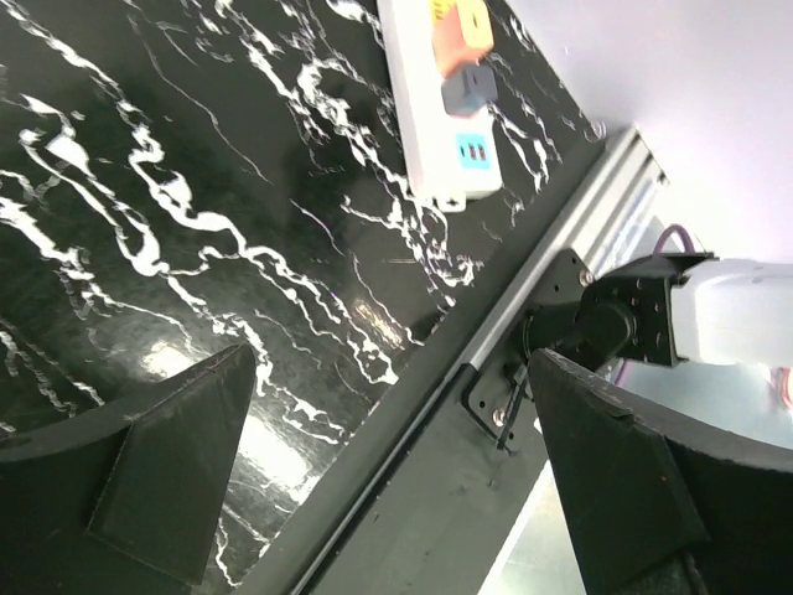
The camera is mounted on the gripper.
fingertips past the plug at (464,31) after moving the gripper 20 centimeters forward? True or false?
false
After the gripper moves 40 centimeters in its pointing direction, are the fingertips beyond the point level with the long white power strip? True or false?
true
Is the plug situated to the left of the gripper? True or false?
false
